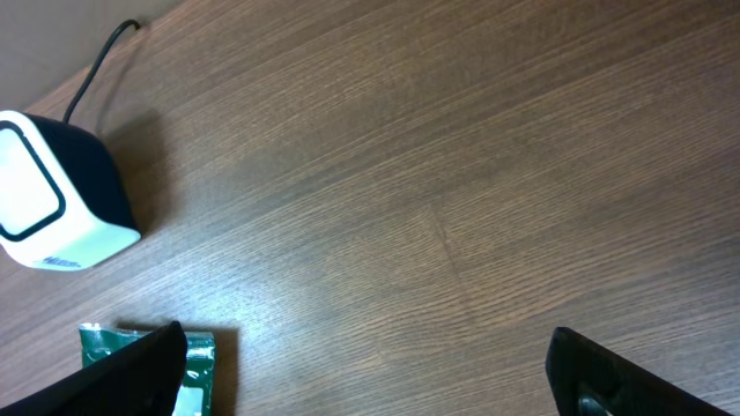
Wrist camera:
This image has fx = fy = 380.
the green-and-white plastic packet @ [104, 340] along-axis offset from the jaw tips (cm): 17.4
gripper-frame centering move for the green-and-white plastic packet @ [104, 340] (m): 0.231 left, then 0.170 down
